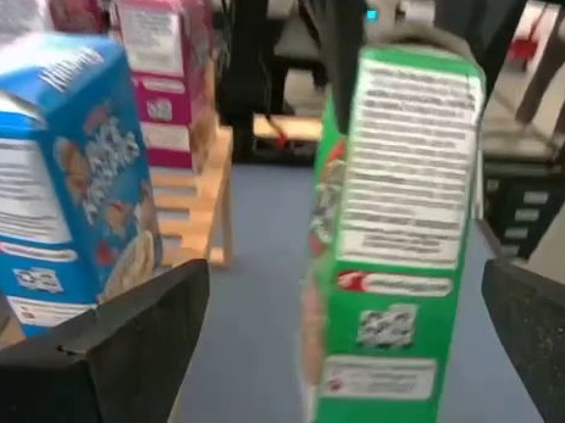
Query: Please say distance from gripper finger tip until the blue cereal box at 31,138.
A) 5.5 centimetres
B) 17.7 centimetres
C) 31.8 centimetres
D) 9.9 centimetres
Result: D
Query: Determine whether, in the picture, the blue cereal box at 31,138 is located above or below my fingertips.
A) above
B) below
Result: A
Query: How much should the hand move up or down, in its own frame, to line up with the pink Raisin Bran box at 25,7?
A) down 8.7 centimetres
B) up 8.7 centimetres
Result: B
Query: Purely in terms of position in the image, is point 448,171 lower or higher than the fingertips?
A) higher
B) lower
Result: A
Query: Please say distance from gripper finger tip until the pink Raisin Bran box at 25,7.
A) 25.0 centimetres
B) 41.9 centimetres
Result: A
